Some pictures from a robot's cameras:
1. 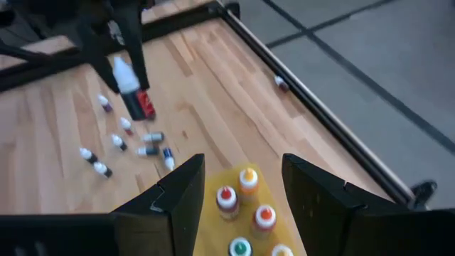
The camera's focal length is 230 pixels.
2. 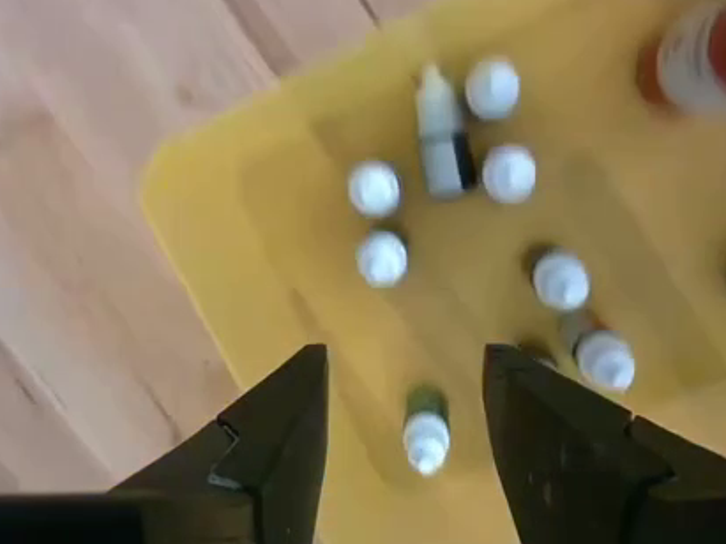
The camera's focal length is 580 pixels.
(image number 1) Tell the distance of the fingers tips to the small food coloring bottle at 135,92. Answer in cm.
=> The gap is 10.5 cm.
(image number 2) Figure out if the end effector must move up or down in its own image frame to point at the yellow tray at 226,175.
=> Camera frame says up.
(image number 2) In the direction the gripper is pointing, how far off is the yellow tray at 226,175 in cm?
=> Roughly 14.3 cm ahead of the tips.
